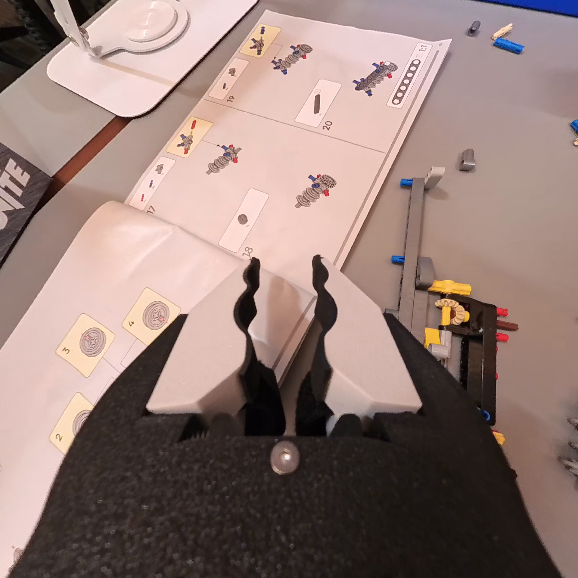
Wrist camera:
Could you estimate how far the instruction booklet seen at (281, 150) is from the camera? I need it in inches. Digits only.

8

the depth at the desk seen at (500, 219)? I need it in inches. Digits only.

7

Please tell me the depth of the spot at pixel (564, 553) as seen from the camera. I need it in inches. Digits only.

5

What's farther from the viewpoint: the spot at pixel (222, 219) or the spot at pixel (287, 427)?

spot at pixel (222, 219)

